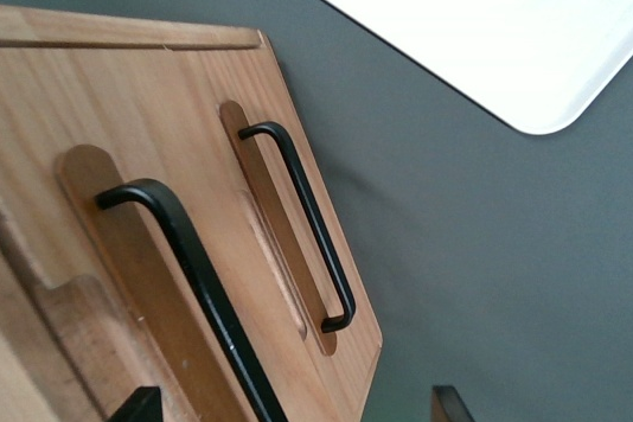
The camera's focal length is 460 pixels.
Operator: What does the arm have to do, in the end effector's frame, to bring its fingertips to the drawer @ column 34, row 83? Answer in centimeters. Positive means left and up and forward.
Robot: (10.5, 11.1, 4.0)
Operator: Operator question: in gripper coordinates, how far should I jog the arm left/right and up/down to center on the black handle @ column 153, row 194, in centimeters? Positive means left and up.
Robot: (5.7, 6.6)
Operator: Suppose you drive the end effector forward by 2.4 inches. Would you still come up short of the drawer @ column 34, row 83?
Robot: No.
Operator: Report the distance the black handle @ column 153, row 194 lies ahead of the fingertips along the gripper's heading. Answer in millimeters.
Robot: 35
